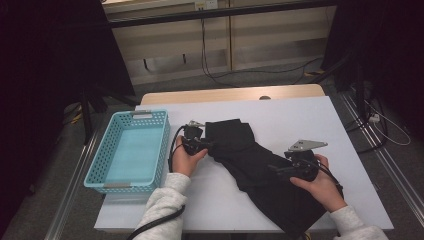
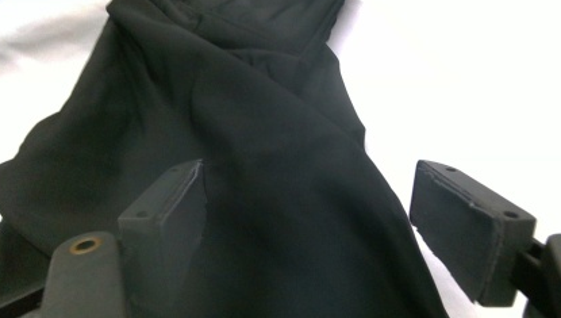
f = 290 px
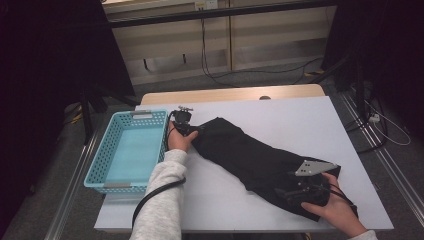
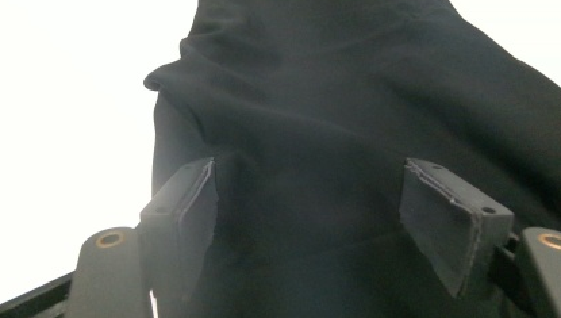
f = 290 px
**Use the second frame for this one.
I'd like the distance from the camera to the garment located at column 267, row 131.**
171 mm.

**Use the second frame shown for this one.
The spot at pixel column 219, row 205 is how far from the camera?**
150 mm.

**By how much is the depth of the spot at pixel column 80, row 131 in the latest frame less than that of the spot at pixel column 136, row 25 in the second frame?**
39 mm.

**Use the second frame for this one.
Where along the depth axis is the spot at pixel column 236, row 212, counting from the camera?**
146 mm.

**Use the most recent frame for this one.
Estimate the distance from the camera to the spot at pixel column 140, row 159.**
157 mm.

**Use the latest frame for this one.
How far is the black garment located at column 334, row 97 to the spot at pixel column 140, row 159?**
110 mm.

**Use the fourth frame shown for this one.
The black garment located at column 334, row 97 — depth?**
161 mm.

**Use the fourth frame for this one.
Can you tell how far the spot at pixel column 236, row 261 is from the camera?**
109 mm.

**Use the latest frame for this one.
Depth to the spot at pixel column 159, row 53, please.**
197 mm.

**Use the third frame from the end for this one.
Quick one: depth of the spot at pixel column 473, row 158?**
142 mm.

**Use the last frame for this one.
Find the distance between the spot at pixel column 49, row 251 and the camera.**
136 mm.

